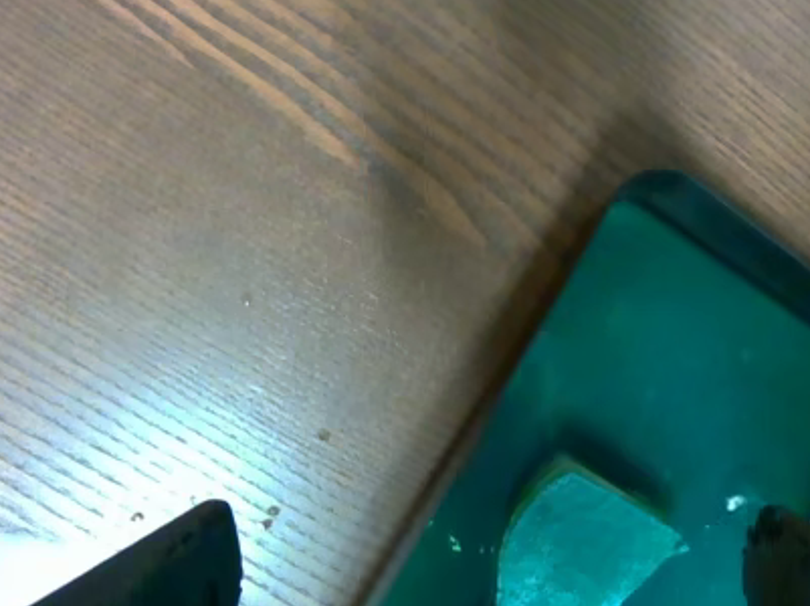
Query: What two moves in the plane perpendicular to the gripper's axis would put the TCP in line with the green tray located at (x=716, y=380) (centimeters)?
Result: You'd move 10.6 centimeters to the right and 9.5 centimeters down.
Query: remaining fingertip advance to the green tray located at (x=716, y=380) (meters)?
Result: 0.194 meters more.
